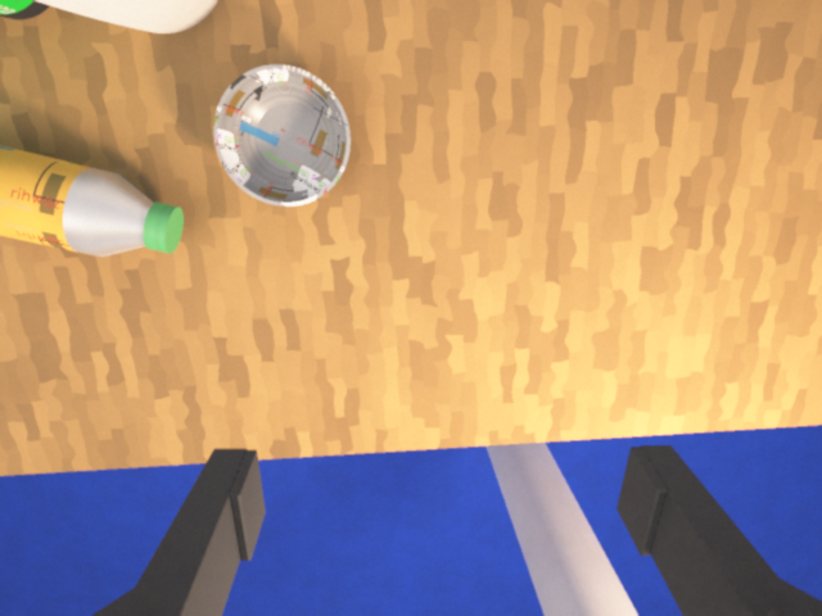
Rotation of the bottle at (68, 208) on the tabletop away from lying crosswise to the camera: 14°
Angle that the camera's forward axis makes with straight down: 19°
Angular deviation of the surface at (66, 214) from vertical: 87°
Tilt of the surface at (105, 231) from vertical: 60°
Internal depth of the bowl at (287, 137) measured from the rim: 2.5 cm
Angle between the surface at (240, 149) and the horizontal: 47°
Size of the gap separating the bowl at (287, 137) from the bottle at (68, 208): 3.9 cm
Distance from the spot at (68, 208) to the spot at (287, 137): 13.3 cm
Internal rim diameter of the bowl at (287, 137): 7.7 cm
